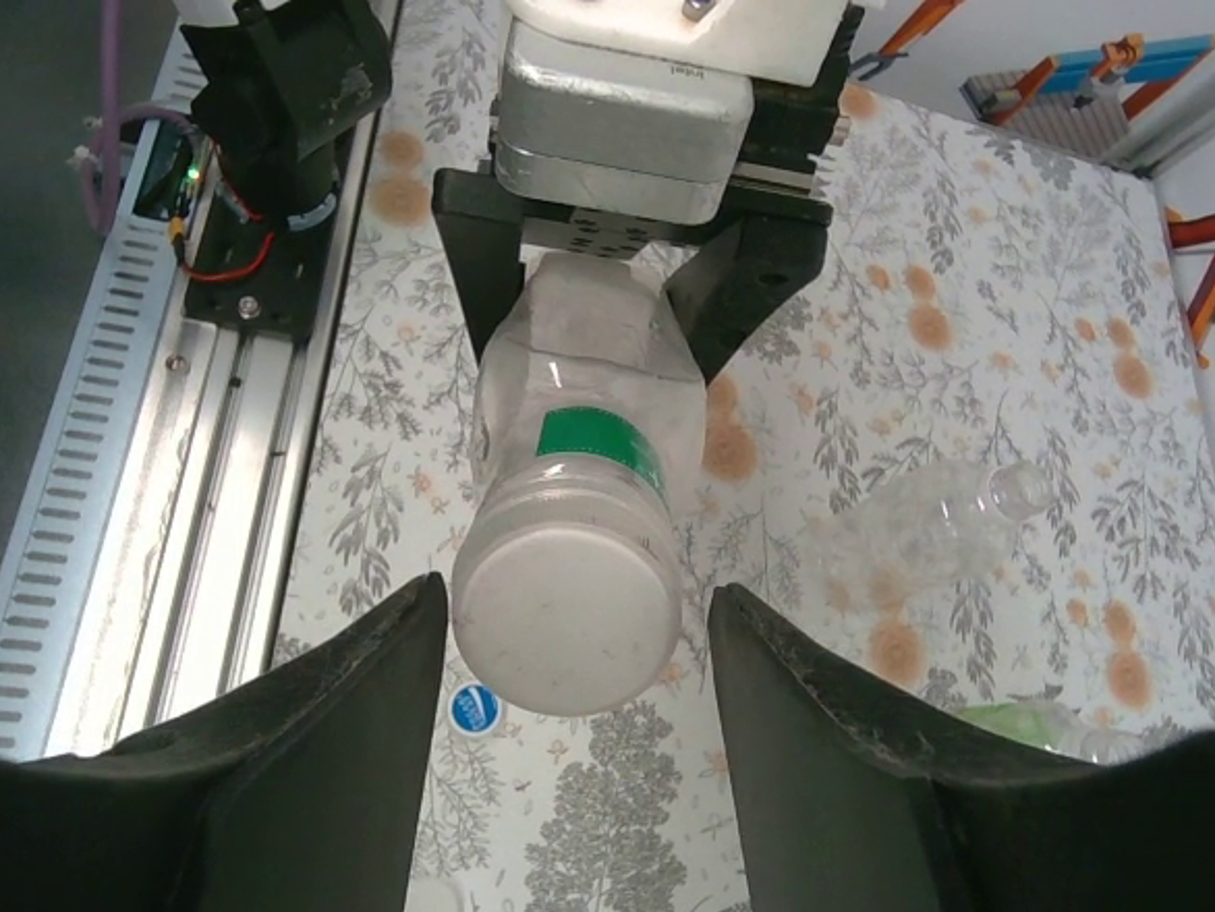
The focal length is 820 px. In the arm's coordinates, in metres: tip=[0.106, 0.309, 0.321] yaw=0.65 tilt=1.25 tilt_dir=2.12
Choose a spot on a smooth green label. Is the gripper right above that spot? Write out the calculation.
Smooth green label: at (573, 430)
Spot straight below the gripper: (575, 599)
Error right in the picture ≈ 0.001 m
Error up in the picture ≈ 0.037 m
Picture right, in the arm's axes = (cos(yaw), sin(yaw)) = (cos(0.65), sin(0.65)) = (0.796, 0.605)
Picture up, in the arm's axes = (-sin(yaw), cos(yaw)) = (-0.605, 0.796)
Move = error right × picture right + error up × picture up = 0.001 × (0.796, 0.605) + 0.037 × (-0.605, 0.796) = (-0.022, 0.030) m
Target = tip + move = (0.106, 0.309) + (-0.022, 0.030) = (0.084, 0.339) m
Distance to move = √((-0.022)² + 0.030²) = 0.037 m
Lined up (within 0.02 m)? 0.037 ≥ 0.02, so no
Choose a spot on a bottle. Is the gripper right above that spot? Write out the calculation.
Bottle: at (591, 384)
Spot straight below the gripper: (575, 599)
Error right in the picture ≈ 0.010 m
Error up in the picture ≈ 0.056 m
Picture right, in the arm's axes = (cos(yaw), sin(yaw)) = (cos(0.65), sin(0.65)) = (0.796, 0.605)
Picture up, in the arm's axes = (-sin(yaw), cos(yaw)) = (-0.605, 0.796)
Move = error right × picture right + error up × picture up = 0.010 × (0.796, 0.605) + 0.056 × (-0.605, 0.796) = (-0.026, 0.051) m
Target = tip + move = (0.106, 0.309) + (-0.026, 0.051) = (0.080, 0.360) m
Distance to move = √((-0.026)² + 0.051²) = 0.057 m
Lined up (within 0.02 m)? 0.057 ≥ 0.02, so no
